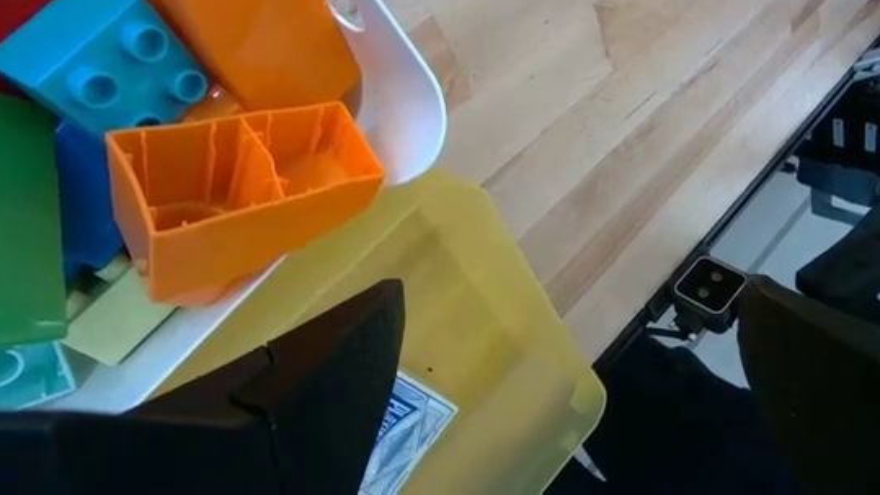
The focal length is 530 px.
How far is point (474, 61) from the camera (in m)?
0.260
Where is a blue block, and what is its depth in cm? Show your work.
Location: (95, 59)
Edges: (53, 110), (163, 21)
Size in the image = √((163 - 53)² + (110 - 21)²) = 141 px
True size ≈ 3.2 cm
Depth = focal length · true size / size in the image = 530 · 3.2 / 141 = 12.0 cm
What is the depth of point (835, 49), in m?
0.508
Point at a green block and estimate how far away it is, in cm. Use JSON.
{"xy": [30, 321], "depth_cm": 12.7}
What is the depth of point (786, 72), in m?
0.458
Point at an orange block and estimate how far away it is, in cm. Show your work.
Location: (237, 185)
Edges: (238, 116), (258, 268)
Size in the image = √((258 - 238)² + (268 - 116)²) = 153 px
True size ≈ 4.4 cm
Depth = focal length · true size / size in the image = 530 · 4.4 / 153 = 15.2 cm
